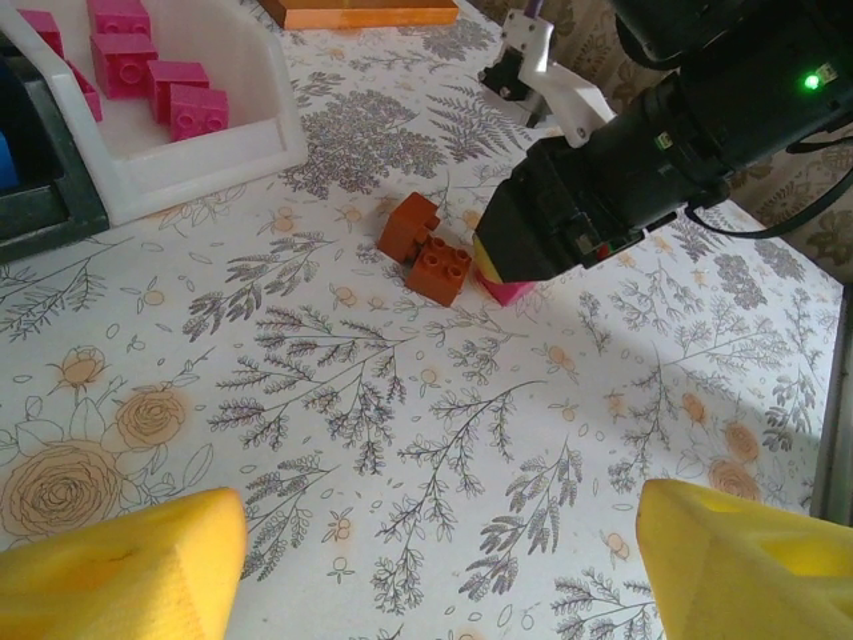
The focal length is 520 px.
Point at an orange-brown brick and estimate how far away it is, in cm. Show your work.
Location: (440, 270)
Endpoints: (428, 296), (451, 247)
Size in pixels = sqrt((451 - 428)^2 + (296 - 247)^2) = 54 px
Physical size: about 3.4 cm
Depth = focal length * physical size / size in pixels = 520 * 3.4 / 54 = 32.7 cm
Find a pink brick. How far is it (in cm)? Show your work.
Location: (200, 110)
Endpoints: (171, 112), (227, 112)
Size in pixels = 227 - 171 = 56 px
Physical size: about 3.1 cm
Depth = focal length * physical size / size in pixels = 520 * 3.1 / 56 = 28.8 cm
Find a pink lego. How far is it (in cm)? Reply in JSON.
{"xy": [120, 56], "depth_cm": 30.9}
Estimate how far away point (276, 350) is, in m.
0.269
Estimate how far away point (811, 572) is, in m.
0.071
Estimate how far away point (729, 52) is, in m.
0.209
